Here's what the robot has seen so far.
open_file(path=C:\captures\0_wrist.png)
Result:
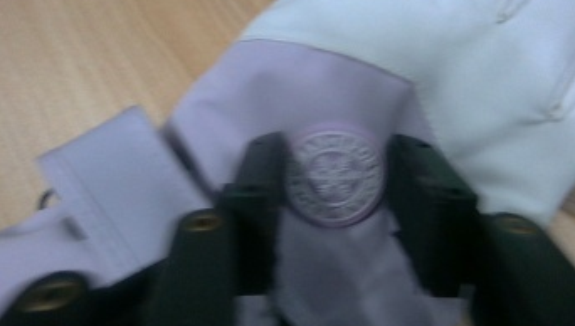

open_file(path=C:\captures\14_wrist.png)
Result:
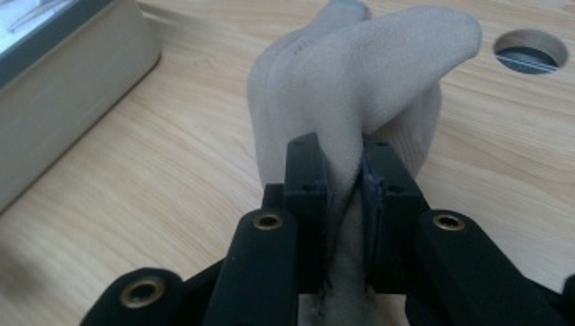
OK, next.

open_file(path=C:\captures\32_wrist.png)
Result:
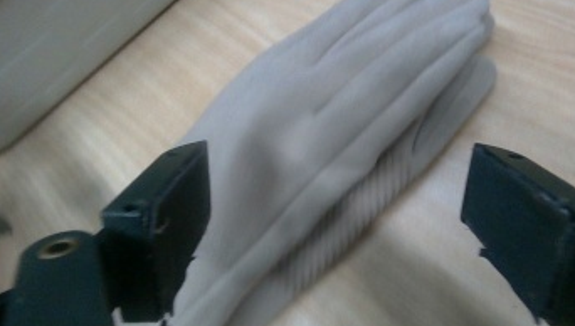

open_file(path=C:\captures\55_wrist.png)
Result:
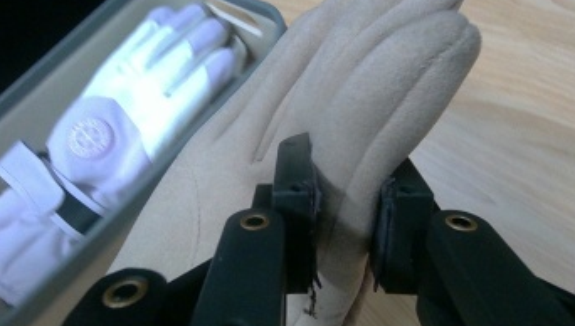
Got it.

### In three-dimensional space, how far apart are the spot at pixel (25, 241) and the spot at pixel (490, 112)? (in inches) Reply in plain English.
I get 13.0 inches.

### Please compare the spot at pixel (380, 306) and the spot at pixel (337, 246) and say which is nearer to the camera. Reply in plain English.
It looks like the spot at pixel (337, 246) is nearer.

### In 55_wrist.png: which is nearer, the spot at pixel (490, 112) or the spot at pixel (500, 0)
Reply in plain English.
The spot at pixel (490, 112) is nearer.

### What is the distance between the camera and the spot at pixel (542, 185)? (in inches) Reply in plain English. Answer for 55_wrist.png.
About 8.5 inches.

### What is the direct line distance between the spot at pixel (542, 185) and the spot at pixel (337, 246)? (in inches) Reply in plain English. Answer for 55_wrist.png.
About 7.5 inches.

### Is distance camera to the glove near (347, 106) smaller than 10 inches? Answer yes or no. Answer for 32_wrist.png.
yes

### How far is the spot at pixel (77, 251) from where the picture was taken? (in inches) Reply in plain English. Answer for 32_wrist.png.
It's about 2.5 inches away.

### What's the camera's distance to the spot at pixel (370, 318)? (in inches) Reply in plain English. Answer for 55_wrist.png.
8.5 inches from the camera.

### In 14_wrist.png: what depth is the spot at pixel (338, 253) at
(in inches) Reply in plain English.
The spot at pixel (338, 253) sits about 3.6 inches away.

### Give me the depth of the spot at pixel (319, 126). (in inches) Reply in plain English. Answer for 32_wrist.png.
About 5.7 inches from the camera.

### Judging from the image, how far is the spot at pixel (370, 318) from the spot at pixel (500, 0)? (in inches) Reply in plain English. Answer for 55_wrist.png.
Around 10.4 inches.

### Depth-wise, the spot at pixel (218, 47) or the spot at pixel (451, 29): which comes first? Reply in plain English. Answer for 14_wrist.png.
Going with the spot at pixel (451, 29).

